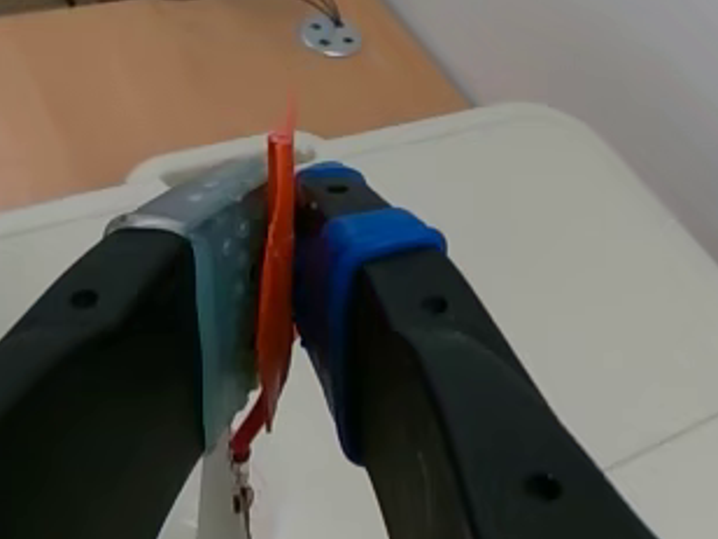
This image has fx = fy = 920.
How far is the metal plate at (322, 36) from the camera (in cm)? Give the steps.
True size ≈ 7.4 cm
Opposite edges: (301, 26), (360, 47)
Apparent size = √((360 - 301)² + (47 - 26)²) = 63 px
Distance = focal length × true size / apparent size = 920 × 7.4 / 63 = 108.1 cm
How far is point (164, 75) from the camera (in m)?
0.96
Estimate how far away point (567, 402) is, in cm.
51.9
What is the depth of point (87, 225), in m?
0.53
